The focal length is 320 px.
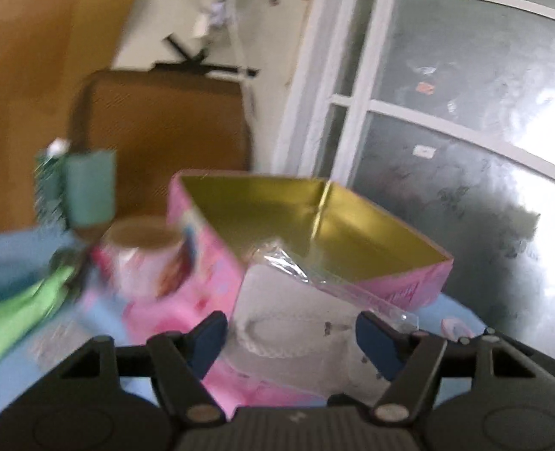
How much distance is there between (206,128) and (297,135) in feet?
0.776

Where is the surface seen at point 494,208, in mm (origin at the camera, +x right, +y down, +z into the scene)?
(351, -33, 429)

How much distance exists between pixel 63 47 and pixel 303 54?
0.497 m

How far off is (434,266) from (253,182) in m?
0.312

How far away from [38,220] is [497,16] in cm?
79.0

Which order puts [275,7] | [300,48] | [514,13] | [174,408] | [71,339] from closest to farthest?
[174,408], [71,339], [514,13], [275,7], [300,48]

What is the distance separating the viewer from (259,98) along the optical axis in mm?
645

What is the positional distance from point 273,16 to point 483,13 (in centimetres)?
41.7

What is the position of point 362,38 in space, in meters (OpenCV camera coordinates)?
(0.174, -0.403, 0.579)

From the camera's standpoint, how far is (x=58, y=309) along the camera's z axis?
24.0 cm

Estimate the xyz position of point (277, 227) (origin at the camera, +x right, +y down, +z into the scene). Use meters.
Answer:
(-0.001, 0.003, 0.527)

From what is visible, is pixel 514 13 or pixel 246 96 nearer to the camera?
pixel 514 13

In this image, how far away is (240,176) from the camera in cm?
50.6

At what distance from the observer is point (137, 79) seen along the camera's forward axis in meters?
0.437

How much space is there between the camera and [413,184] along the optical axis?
53.2 centimetres

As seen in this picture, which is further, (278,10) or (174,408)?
(278,10)

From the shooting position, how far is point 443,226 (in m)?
0.499

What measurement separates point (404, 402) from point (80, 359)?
88 millimetres

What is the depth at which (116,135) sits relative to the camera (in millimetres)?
448

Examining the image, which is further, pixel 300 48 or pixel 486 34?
pixel 300 48

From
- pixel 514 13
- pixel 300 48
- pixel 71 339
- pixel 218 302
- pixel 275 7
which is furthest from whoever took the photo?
pixel 300 48

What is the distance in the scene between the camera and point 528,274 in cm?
39.6

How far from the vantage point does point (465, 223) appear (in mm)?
469
